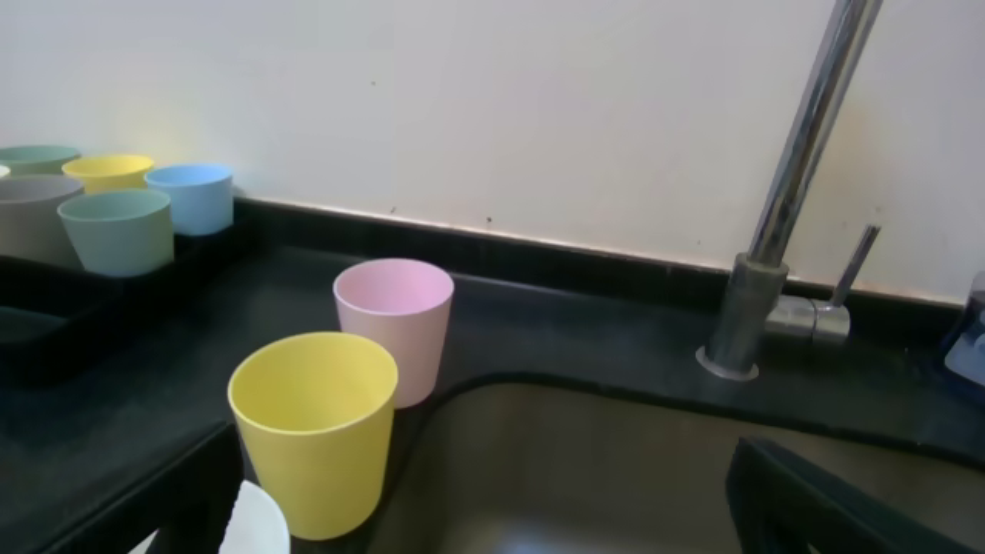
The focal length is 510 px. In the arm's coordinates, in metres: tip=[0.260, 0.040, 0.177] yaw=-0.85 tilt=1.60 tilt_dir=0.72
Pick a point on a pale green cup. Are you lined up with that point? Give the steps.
Pale green cup: at (117, 222)
Spot straight below the gripper: below the image
Offset right in the image ≈ -0.279 m
Offset up in the image ≈ 0.272 m
Image right, in the arm's axes = (cos(yaw), sin(yaw)) = (cos(-0.85), sin(-0.85)) = (0.660, -0.751)
Image up, in the arm's axes = (-sin(yaw), cos(yaw)) = (0.751, 0.660)
Move = offset right × image right + offset up × image up = -0.279 × (0.660, -0.751) + 0.272 × (0.751, 0.660) = (0.020, 0.389) m
New position = tip + move = (0.260, 0.040) + (0.020, 0.389) = (0.280, 0.429) m
Distance to move = √(0.020² + 0.389²) = 0.390 m
Lined up (within 0.02 m)? 0.390 ≥ 0.02, so no
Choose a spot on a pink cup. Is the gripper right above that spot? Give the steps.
Pink cup: at (394, 291)
Spot straight below the gripper: below the image
Offset right in the image ≈ -0.066 m
Offset up in the image ≈ 0.237 m
Image right, in the arm's axes = (cos(yaw), sin(yaw)) = (cos(-0.85), sin(-0.85)) = (0.660, -0.751)
Image up, in the arm's axes = (-sin(yaw), cos(yaw)) = (0.751, 0.660)
Move = offset right × image right + offset up × image up = -0.066 × (0.660, -0.751) + 0.237 × (0.751, 0.660) = (0.134, 0.206) m
New position = tip + move = (0.260, 0.040) + (0.134, 0.206) = (0.394, 0.246) m
Distance to move = √(0.134² + 0.206²) = 0.246 m
Lined up (within 0.02 m)? 0.246 ≥ 0.02, so no
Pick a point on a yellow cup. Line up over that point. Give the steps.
Yellow cup: at (313, 385)
Spot straight below the gripper: below the image
Offset right in the image ≈ -0.092 m
Offset up in the image ≈ 0.141 m
Image right, in the arm's axes = (cos(yaw), sin(yaw)) = (cos(-0.85), sin(-0.85)) = (0.660, -0.751)
Image up, in the arm's axes = (-sin(yaw), cos(yaw)) = (0.751, 0.660)
Move = offset right × image right + offset up × image up = -0.092 × (0.660, -0.751) + 0.141 × (0.751, 0.660) = (0.045, 0.162) m
New position = tip + move = (0.260, 0.040) + (0.045, 0.162) = (0.305, 0.202) m
Distance to move = √(0.045² + 0.162²) = 0.168 m
Lined up already (within 0.02 m)? 0.168 ≥ 0.02, so no
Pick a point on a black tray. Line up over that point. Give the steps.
Black tray: at (103, 310)
Spot straight below the gripper: below the image
Offset right in the image ≈ -0.270 m
Offset up in the image ≈ 0.225 m
Image right, in the arm's axes = (cos(yaw), sin(yaw)) = (cos(-0.85), sin(-0.85)) = (0.660, -0.751)
Image up, in the arm's axes = (-sin(yaw), cos(yaw)) = (0.751, 0.660)
Move = offset right × image right + offset up × image up = -0.270 × (0.660, -0.751) + 0.225 × (0.751, 0.660) = (-0.009, 0.351) m
New position = tip + move = (0.260, 0.040) + (-0.009, 0.351) = (0.251, 0.391) m
Distance to move = √((-0.009)² + 0.351²) = 0.351 m
Lined up already (within 0.02 m)? 0.351 ≥ 0.02, so no
